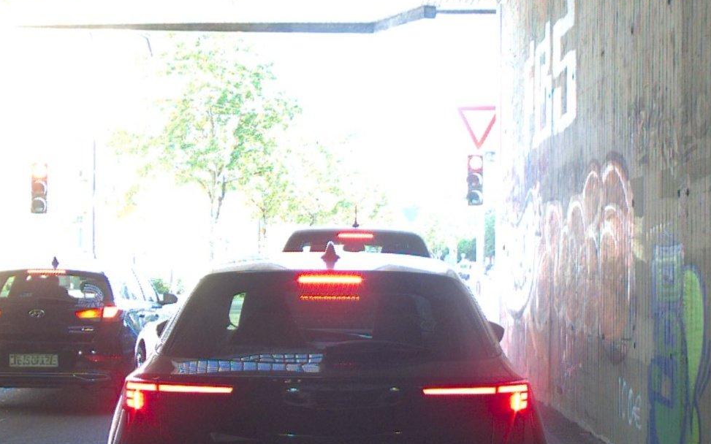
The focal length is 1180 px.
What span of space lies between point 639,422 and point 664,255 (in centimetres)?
129

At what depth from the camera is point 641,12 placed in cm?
855

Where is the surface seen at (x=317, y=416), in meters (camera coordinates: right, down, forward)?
(-0.14, 0.68, 4.30)

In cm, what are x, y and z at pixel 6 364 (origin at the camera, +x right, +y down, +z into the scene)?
(-337, 132, 1145)

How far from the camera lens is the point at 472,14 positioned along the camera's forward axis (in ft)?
55.4

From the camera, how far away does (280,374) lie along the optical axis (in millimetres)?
4292

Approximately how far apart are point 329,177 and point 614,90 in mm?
68269

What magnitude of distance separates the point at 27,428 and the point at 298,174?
50.8 m

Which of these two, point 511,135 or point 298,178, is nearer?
point 511,135

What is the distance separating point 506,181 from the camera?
15425 mm

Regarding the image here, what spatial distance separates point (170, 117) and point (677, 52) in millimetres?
50932

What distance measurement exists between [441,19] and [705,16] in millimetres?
10125

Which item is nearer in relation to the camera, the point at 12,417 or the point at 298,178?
the point at 12,417

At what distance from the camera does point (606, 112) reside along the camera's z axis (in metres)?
9.70

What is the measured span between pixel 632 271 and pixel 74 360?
18.5ft

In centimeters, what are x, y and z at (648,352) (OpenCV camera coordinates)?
(208, 88, 829)

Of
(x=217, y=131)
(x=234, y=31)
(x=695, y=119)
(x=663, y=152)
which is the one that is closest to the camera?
(x=695, y=119)

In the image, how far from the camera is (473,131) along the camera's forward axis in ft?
64.6

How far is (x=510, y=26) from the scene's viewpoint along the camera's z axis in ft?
49.5

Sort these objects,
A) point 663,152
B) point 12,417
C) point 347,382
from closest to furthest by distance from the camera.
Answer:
point 347,382 < point 663,152 < point 12,417

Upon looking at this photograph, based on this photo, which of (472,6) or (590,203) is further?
(472,6)

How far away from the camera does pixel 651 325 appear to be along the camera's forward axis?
8262 mm

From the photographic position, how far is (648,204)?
8.33 m
